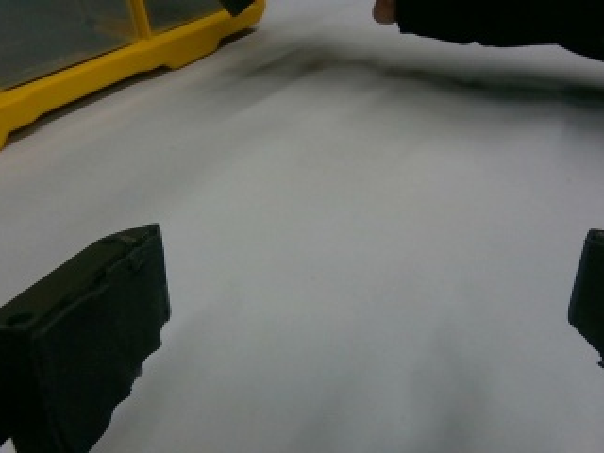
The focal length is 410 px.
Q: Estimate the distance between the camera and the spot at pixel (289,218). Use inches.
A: roughly 8 inches
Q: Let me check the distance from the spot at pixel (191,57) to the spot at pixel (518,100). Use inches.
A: roughly 10 inches
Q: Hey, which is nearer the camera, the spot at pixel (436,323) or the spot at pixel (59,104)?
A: the spot at pixel (436,323)
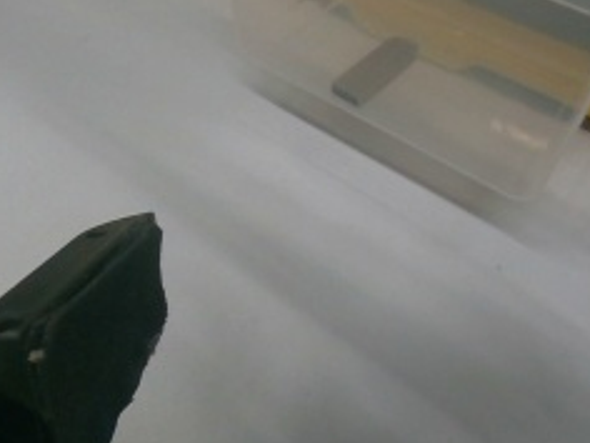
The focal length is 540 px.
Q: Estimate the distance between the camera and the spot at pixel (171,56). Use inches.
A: roughly 9 inches
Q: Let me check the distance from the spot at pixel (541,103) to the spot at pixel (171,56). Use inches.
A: roughly 6 inches
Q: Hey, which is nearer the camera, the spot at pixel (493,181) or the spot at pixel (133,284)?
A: the spot at pixel (133,284)
